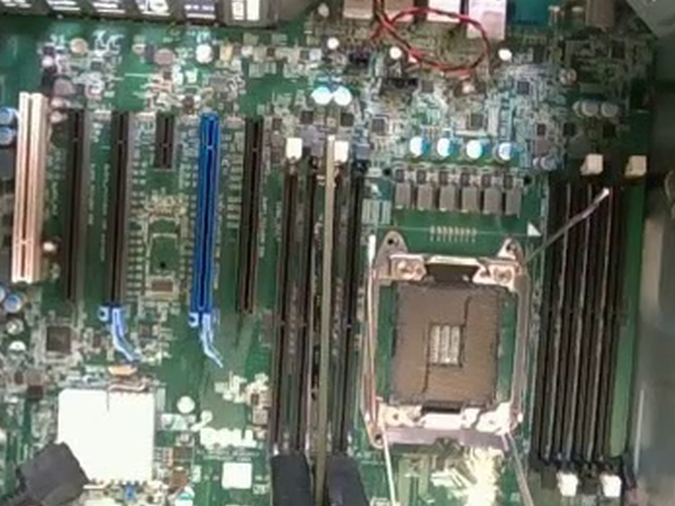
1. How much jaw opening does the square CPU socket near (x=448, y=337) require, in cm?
approx. 4.9cm
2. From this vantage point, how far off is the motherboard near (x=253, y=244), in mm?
approx. 352mm
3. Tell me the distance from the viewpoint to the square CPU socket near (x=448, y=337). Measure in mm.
approx. 358mm
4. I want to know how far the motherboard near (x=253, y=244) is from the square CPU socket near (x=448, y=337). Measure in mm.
approx. 101mm
